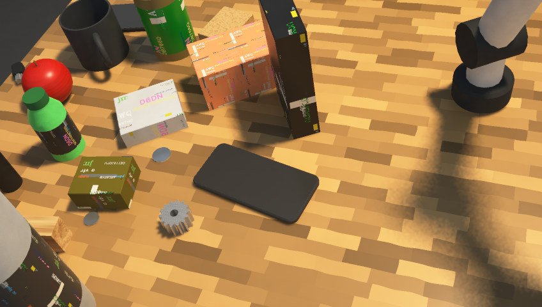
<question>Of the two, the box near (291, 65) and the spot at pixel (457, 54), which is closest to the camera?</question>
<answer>the box near (291, 65)</answer>
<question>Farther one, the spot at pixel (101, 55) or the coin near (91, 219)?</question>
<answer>the spot at pixel (101, 55)</answer>
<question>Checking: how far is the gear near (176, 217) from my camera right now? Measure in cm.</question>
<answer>68.4 cm</answer>
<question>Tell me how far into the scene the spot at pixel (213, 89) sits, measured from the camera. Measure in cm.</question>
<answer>79.2 cm</answer>
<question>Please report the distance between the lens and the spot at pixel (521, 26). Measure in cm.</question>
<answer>62.4 cm</answer>
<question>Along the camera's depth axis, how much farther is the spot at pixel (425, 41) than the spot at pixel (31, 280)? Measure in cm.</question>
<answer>30.8 cm</answer>
